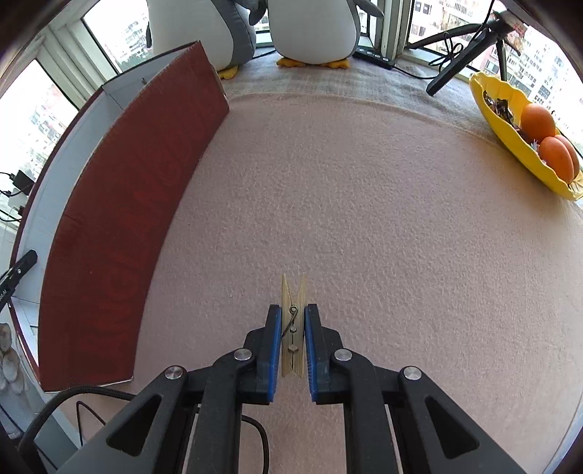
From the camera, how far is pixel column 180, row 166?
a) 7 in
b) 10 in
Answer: a)
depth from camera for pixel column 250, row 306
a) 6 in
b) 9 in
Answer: a)
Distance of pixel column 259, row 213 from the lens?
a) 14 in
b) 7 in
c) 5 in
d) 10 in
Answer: b)
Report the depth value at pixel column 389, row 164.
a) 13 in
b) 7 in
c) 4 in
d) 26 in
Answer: b)
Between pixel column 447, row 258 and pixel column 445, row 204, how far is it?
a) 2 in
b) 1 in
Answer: a)
